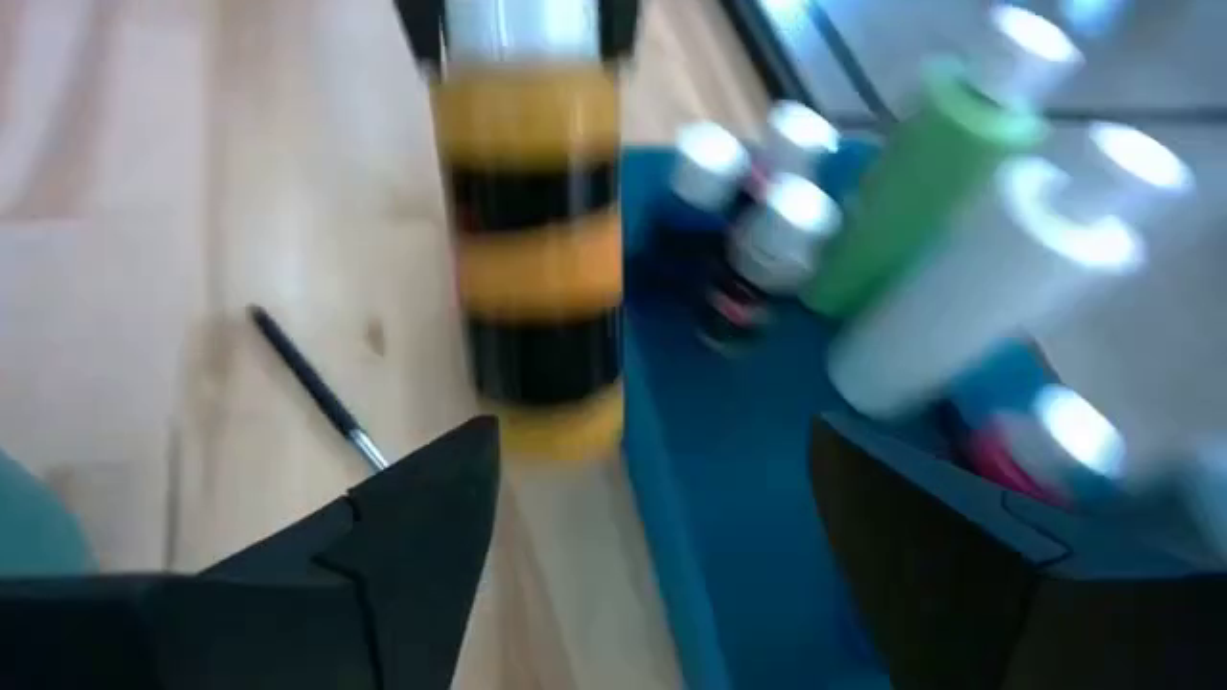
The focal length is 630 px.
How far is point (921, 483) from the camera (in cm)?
7.5
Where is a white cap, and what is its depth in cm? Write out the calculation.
Position in the image: (501, 29)
Edges: (445, 31), (599, 31)
Size in pixels = 599 − 445 = 154 px
Actual size ≈ 2.4 cm
Distance from the camera = focal length × actual size / size in pixels = 630 × 2.4 / 154 = 9.8 cm
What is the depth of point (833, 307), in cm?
34.0
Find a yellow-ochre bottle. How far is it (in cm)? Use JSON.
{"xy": [526, 104], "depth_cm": 9.5}
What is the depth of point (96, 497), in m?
0.241
